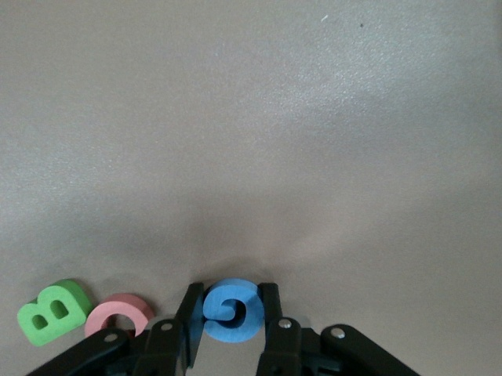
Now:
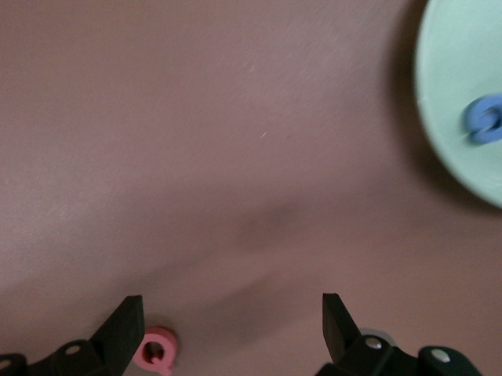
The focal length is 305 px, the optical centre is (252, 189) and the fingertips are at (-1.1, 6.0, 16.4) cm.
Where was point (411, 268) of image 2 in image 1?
out of view
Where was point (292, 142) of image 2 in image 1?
[369, 31]
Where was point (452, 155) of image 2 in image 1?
out of view
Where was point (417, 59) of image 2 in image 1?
out of view
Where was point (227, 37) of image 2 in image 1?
out of view
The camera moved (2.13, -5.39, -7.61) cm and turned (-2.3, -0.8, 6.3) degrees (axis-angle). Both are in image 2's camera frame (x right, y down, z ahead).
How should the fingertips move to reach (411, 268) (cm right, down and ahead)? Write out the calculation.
In image 1: out of view, so can't triangulate
Depth ~ 23.0 cm
Right of the camera = (x - centre x) * depth / focal length = (411 - 252) * 23.0 / 305 = 12.0 cm
Down from the camera = (y - centre y) * depth / focal length = (268 - 189) * 23.0 / 305 = 6.0 cm
Offset = (right, down, depth) - fingertips = (12.0, 6.0, 23.0) - (-1.1, 6.0, 16.4) = (13.1, 0.0, 6.6) cm
Is that point where the fingertips would close? no
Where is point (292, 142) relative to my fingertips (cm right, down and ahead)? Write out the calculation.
In image 1: (369, 31)
Lens distortion: small
With the camera's turn undone = (369, 31) rotated by (2.3, 0.8, -6.3) degrees = (357, 2)
Parallax in y = 2 - 142 = -140 px
Pixels from centre = 2 - 189 = -187 px
Depth = (focal length * move down - pixels from centre * move ahead) / parallax = (305 * (-5.39) - (-187) * (-7.61)) / (-140) = (-1643.95 - 1423.07) / (-140) = -3067.02 / (-140) = 21.9 cm
Right of the camera = (x - centre x) * depth / focal length = (292 - 252) * 21.9 / 305 = 2.9 cm
Down from the camera = (y - centre y) * depth / focal length = (142 - 189) * 21.9 / 305 = -3.4 cm
Offset = (right, down, depth) - fingertips = (2.9, -3.4, 21.9) - (-1.1, 6.0, 16.4) = (4.0, -9.4, 5.5) cm
Is that point where the fingertips would close? no
